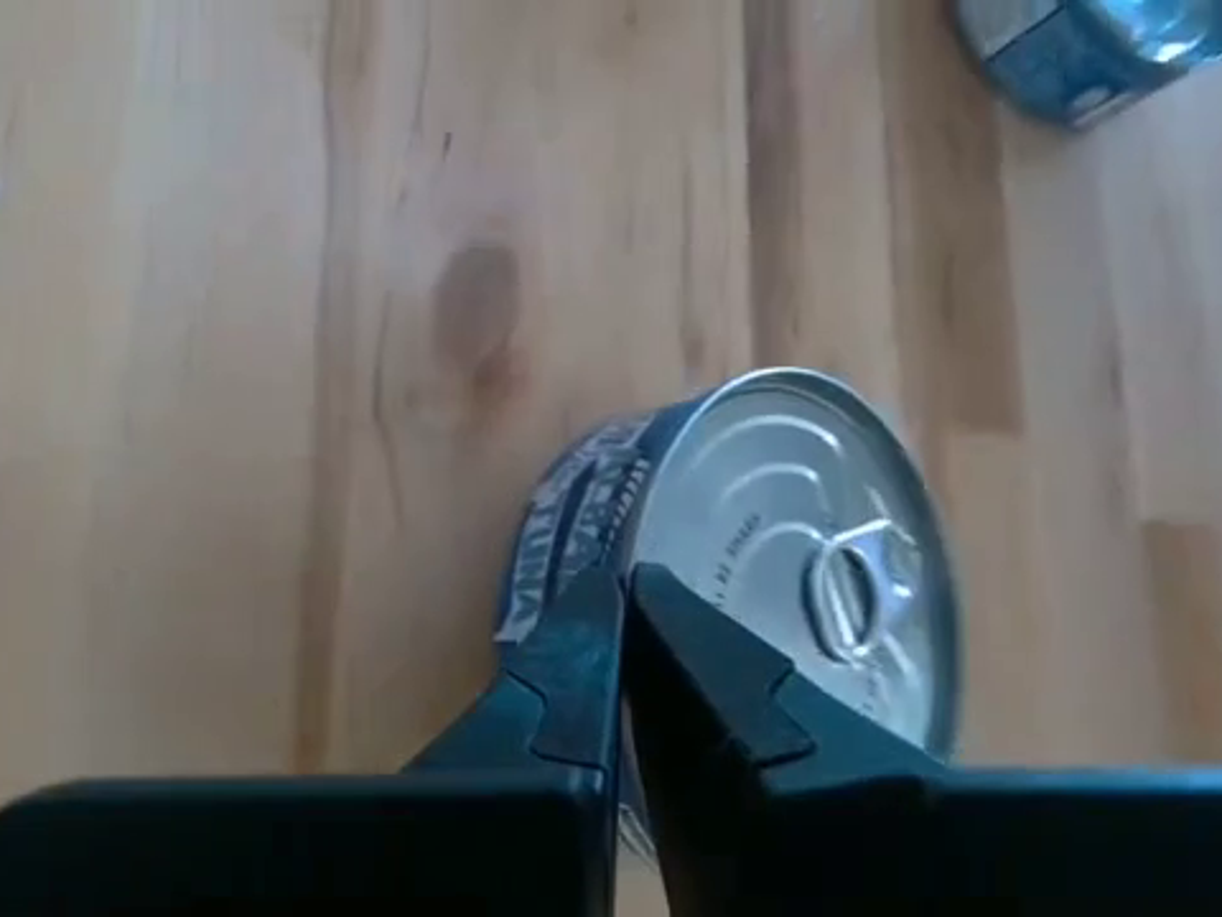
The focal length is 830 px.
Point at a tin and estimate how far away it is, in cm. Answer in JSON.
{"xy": [1078, 54], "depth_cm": 22.2}
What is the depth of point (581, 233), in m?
0.17
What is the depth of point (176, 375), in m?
0.14
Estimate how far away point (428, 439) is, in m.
0.15
